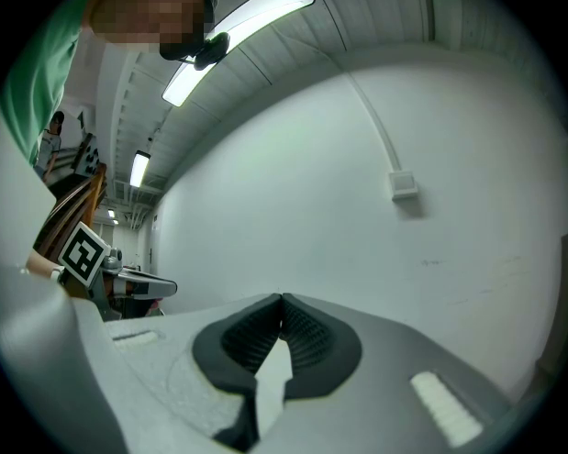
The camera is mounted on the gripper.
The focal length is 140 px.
Find the distance between the surface at (234, 277) and the camera. I need it in centimetres. Reply in plain English.

Close to 75cm.

Which is more close to camera, the surface at (264, 121) or the surface at (184, 175)? Reply in plain English.

The surface at (264, 121) is the nearer one.

What's the 3D distance the surface at (234, 277) to the surface at (184, 175)? I need it in centimetres. Reply in plain English.

Just about 161cm.

Straight-line distance, the surface at (192, 159) to the surface at (225, 116)? I need it in centimetres. Reply in plain English.

Somewhere around 70cm.

Let me know the depth of the surface at (239, 213). I need it in centimetres. Reply in plain English.

The surface at (239, 213) sits about 80cm away.

Need depth of the surface at (210, 229) from the camera. I need it in centimetres. Reply in plain English.

Roughly 95cm.

Need depth of the surface at (192, 159) from the camera. I need it in centimetres. Reply in plain English.

151cm or so.

